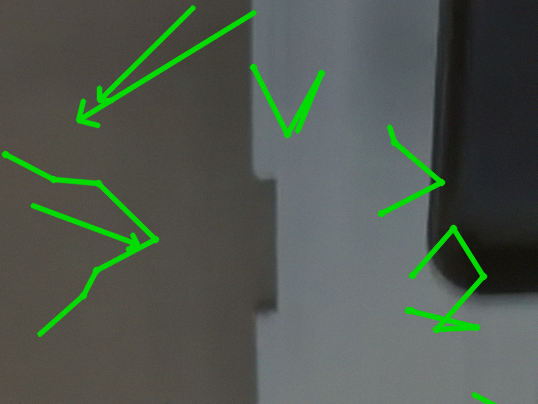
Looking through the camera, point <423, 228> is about 51.3 centimeters away.
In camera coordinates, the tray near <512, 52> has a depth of 27.0 centimeters.
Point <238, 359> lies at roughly 54.0 centimeters from the camera.
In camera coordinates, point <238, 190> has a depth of 50.4 centimeters.
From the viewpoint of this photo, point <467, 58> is 26.9 centimeters away.
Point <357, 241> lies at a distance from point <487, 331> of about 12.7 centimeters.
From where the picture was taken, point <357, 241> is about 51.2 centimeters away.
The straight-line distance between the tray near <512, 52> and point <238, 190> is 26.5 centimeters.
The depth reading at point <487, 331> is 53.9 centimeters.
